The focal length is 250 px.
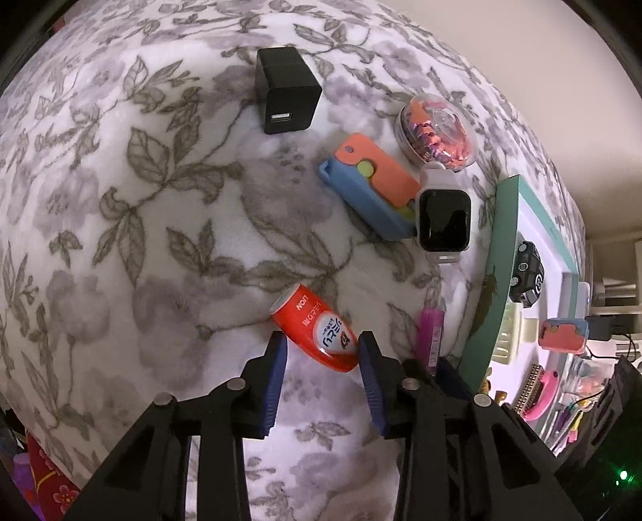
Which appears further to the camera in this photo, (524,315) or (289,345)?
(524,315)

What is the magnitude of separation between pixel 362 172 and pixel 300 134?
51mm

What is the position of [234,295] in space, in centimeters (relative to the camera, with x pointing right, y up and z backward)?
(-4.6, -1.1, -12.8)

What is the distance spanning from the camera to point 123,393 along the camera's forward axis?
4.04 inches

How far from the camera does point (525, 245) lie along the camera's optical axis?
0.189 m

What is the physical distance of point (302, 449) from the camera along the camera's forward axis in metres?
0.131

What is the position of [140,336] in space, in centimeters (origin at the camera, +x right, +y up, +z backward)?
(-10.2, -3.4, -11.1)

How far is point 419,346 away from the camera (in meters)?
0.153

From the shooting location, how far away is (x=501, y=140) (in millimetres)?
213

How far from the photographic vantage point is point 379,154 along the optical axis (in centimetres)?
13.5

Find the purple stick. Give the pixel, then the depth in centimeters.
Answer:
(429, 332), 14.9 centimeters

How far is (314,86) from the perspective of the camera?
0.343ft

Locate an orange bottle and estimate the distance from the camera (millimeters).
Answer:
(315, 328), 115 millimeters

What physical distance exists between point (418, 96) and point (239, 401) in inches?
8.67

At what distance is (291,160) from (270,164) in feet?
0.045

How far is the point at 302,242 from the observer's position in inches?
5.51

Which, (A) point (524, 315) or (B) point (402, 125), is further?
(A) point (524, 315)

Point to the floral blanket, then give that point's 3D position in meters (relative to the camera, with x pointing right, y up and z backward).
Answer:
(161,200), at (-0.093, 0.044, -0.118)

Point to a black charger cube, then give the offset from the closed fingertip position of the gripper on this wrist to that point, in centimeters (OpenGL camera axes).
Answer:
(287, 90), offset (-1.7, 13.2, 2.8)

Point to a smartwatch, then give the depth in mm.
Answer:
[443,219], 123 mm

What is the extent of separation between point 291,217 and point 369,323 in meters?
0.079

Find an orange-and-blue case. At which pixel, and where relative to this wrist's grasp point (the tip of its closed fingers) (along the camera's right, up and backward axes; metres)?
(369, 188), offset (0.029, 0.085, -0.003)

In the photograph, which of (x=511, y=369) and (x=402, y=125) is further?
(x=511, y=369)
